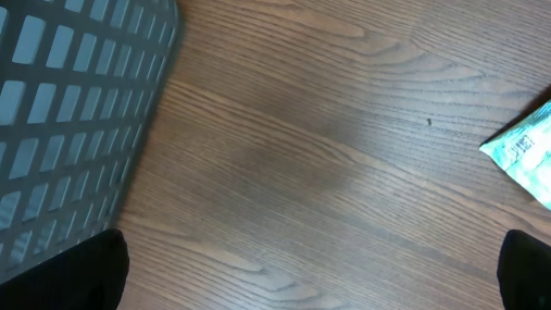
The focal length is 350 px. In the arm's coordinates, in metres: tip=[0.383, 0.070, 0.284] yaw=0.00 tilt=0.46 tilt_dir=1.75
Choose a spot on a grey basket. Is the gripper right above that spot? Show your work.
Grey basket: pixel (70, 20)
Going straight down, the gripper lands at: (328, 154)
Error right in the picture: about -0.157 m
Error up in the picture: about 0.097 m
Picture right, in the arm's axes = (cos(yaw), sin(yaw)) = (cos(0.00), sin(0.00)) = (1.000, 0.000)
Picture up, in the arm's axes = (-sin(yaw), cos(yaw)) = (0.000, 1.000)
Move = error right * picture right + error up * picture up = -0.157 * (1.000, 0.000) + 0.097 * (0.000, 1.000) = (-0.157, 0.097) m
Target = tip + move = (0.383, 0.070) + (-0.157, 0.097) = (0.226, 0.167) m
Distance to move = sqrt((-0.157)^2 + 0.097^2) = 0.185 m
Lined up (within 0.02 m)? 0.185 >= 0.02, so no
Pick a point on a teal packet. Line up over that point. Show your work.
Teal packet: pixel (540, 150)
Going straight down, the gripper lands at: (328, 154)
Error right in the picture: about 0.206 m
Error up in the picture: about 0.011 m
Picture right, in the arm's axes = (cos(yaw), sin(yaw)) = (cos(0.00), sin(0.00)) = (1.000, 0.000)
Picture up, in the arm's axes = (-sin(yaw), cos(yaw)) = (0.000, 1.000)
Move = error right * picture right + error up * picture up = 0.206 * (1.000, 0.000) + 0.011 * (0.000, 1.000) = (0.206, 0.011) m
Target = tip + move = (0.383, 0.070) + (0.206, 0.011) = (0.589, 0.081) m
Distance to move = sqrt(0.206^2 + 0.011^2) = 0.206 m
Lined up to begin with (within 0.02 m)? 0.206 >= 0.02, so no
